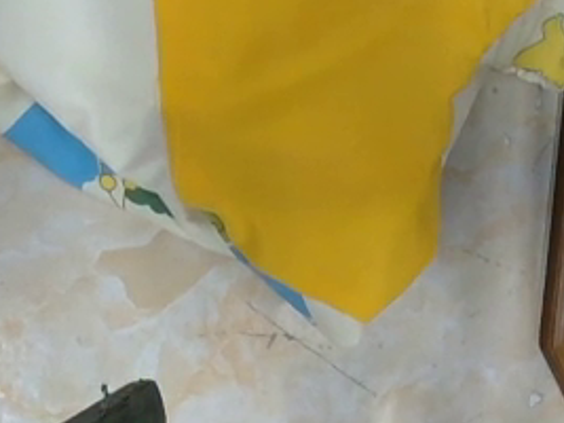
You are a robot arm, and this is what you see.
**How far is the spot at pixel (x=129, y=237) from me, looking through this camera? A rough figure will do.**
31 centimeters

**How far is the spot at pixel (x=543, y=360) from me, looking through this camera? A rough figure will do.**
39 centimeters

**How far is the spot at pixel (x=512, y=371) from me, looking through this camera? A rough figure will do.**
39 centimeters

**How far is the spot at pixel (x=148, y=161) from me, looking through this camera? A rough figure will do.**
28 centimeters

**How far is the spot at pixel (x=366, y=379) from me, looking through this camera? A rough figure will do.**
36 centimeters

**How far is the spot at pixel (x=279, y=364) from me, looking through this camera? A rough figure will do.**
34 centimeters

**Can you estimate how far the spot at pixel (x=148, y=161) is from the spot at pixel (x=512, y=371)? A rough figure will do.**
21 centimeters

